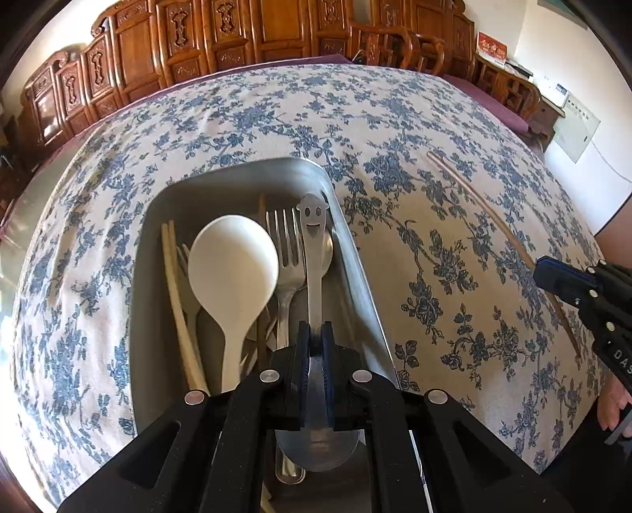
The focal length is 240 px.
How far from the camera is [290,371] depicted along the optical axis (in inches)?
3.37

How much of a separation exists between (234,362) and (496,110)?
3.943 ft

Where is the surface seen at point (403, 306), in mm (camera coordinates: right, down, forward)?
(61, 27, 160)

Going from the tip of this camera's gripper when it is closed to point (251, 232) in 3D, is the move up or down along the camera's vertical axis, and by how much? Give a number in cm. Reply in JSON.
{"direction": "up", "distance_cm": 5.5}

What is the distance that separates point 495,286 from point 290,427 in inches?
7.76

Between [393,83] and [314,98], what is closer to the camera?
[314,98]

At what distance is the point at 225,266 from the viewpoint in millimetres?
134

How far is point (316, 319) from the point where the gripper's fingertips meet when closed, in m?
0.015

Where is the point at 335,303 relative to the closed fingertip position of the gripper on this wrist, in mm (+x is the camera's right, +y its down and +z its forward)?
(13, -12, 29)

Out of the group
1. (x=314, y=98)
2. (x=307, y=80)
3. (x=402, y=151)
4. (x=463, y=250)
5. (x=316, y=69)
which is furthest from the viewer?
(x=316, y=69)

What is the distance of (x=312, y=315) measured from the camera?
0.120 meters

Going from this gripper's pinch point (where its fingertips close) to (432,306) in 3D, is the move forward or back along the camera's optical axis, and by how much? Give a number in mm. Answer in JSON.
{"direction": "forward", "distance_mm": 30}

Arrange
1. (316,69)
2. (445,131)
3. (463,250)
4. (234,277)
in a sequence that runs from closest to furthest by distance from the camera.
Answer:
(234,277) → (463,250) → (445,131) → (316,69)

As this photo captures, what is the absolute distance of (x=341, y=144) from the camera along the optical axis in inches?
9.78

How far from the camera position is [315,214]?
0.133 metres

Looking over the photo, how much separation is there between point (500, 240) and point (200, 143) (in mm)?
362

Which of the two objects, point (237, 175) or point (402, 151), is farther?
point (402, 151)

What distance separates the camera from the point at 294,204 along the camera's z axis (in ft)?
0.605

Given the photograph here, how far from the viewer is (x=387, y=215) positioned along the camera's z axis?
199 millimetres

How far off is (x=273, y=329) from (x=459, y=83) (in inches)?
55.08

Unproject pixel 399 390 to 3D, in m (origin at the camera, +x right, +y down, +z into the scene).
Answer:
(0.028, 0.041, 0.071)

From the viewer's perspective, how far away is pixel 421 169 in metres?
0.234

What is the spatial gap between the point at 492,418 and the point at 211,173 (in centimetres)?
26.9

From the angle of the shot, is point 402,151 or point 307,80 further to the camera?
point 307,80

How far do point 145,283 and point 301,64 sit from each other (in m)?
1.079

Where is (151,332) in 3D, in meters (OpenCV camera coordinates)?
(-0.090, 0.035, 0.108)

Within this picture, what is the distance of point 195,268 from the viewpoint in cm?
13.1
